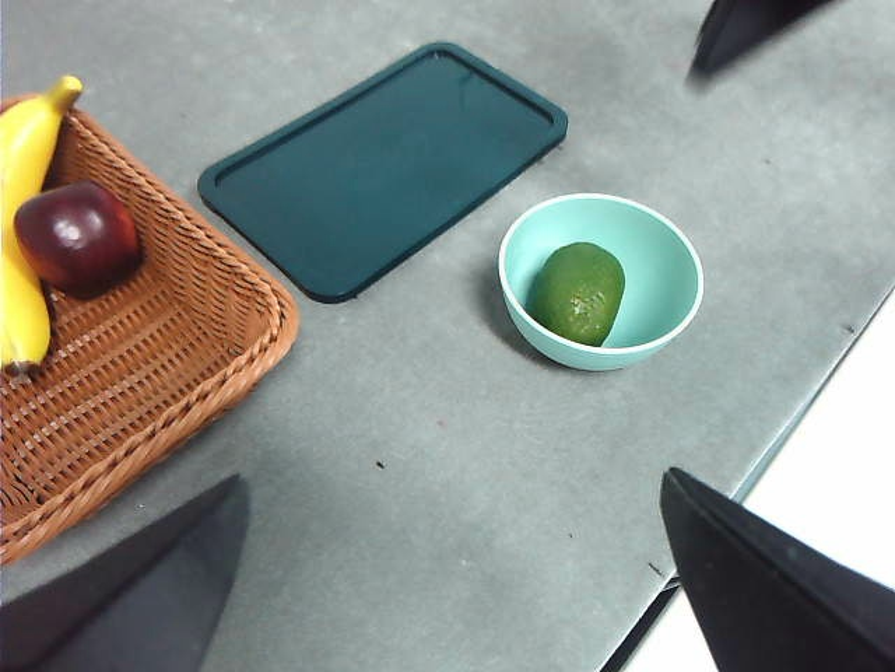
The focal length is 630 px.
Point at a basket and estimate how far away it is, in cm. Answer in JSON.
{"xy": [133, 364], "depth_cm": 38.5}
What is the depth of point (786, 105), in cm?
55.0
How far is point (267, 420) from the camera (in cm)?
37.7
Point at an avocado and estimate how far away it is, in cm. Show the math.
Location: (576, 293)
Edges: (540, 272), (617, 310)
Apparent span = sqrt((617 - 540)^2 + (310 - 272)^2) = 86 px
True span ≈ 5.2 cm
Depth = focal length * true span / apparent span = 630 * 5.2 / 86 = 38.1 cm
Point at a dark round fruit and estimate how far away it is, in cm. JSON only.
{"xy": [76, 237], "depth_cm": 36.8}
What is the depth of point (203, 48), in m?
0.578
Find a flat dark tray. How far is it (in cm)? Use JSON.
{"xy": [383, 165], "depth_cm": 49.3}
